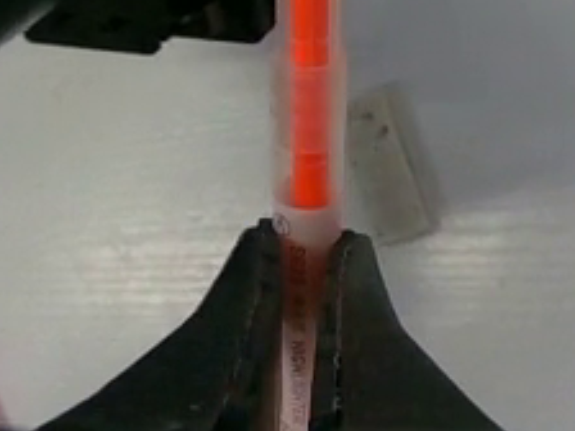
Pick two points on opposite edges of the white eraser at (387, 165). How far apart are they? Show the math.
Real span ~ 5.6 cm
Opposite edges: (365, 92), (410, 239)
Span in pixels = sqrt((410 - 365)**2 + (239 - 92)**2) = 154 px
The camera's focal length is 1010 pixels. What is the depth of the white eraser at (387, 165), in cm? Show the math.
Depth = focal length * real span / span in pixels = 1010 * 5.6 / 154 = 36.7 cm
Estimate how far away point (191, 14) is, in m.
0.274
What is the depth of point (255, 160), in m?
0.390
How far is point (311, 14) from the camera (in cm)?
12.6
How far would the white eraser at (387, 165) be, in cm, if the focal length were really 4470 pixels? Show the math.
Depth = focal length * real span / span in pixels = 4470 * 5.6 / 154 = 162.5 cm
